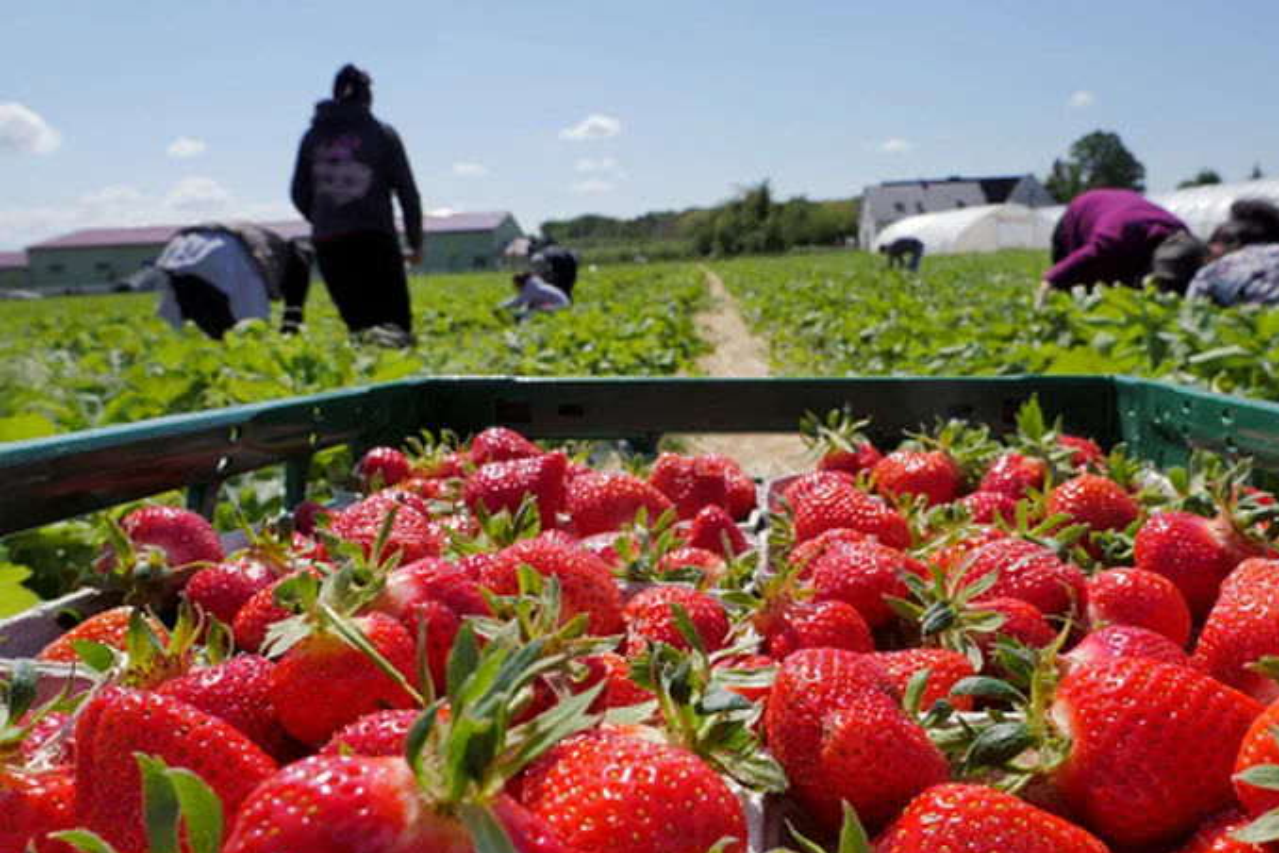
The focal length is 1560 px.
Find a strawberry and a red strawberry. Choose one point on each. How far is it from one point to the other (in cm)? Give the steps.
Strawberry: pixel (161, 740), depth ~ 29.4 cm
Red strawberry: pixel (1147, 748), depth ~ 29.9 cm
Gap in the image plane ~ 18.8 cm
Depth gap = 29.9 - 29.4 = 0.5 cm
Total distance = sqrt(gap in the image plane**2 + depth gap**2) = sqrt(18.8**2 + 0.5**2) = 18.8 cm
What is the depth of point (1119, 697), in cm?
30.0
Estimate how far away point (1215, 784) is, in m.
0.30
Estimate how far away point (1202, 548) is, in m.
0.33
